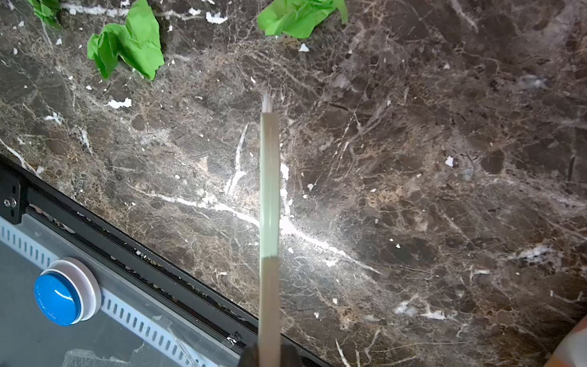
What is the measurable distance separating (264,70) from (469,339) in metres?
0.30

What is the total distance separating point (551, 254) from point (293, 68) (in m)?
0.25

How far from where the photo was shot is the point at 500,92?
8.82 inches

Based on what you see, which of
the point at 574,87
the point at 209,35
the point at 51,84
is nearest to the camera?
the point at 574,87

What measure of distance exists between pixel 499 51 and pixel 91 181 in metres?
0.41

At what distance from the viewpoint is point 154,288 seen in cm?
32.4

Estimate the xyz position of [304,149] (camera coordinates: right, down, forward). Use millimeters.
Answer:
(8, -28, 257)

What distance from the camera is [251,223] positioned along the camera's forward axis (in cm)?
28.0

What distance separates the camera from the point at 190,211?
0.29m

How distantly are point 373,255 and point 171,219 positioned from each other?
0.22 meters

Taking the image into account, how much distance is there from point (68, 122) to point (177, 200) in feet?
0.53

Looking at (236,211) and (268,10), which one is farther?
(236,211)

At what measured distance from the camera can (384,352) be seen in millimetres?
277

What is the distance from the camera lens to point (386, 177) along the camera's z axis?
0.25 metres

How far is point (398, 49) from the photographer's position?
0.759ft

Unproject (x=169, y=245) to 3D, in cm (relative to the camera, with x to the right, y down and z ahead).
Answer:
(-14.9, 7.1, 30.5)

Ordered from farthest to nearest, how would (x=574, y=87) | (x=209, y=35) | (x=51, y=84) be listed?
1. (x=51, y=84)
2. (x=209, y=35)
3. (x=574, y=87)

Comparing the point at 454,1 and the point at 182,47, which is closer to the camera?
the point at 454,1

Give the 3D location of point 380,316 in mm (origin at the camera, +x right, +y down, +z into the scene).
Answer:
(86, 125, 271)

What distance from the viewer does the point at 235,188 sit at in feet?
0.91

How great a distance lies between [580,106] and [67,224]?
527 millimetres

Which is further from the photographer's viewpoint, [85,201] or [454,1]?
[85,201]

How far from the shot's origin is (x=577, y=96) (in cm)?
21.7
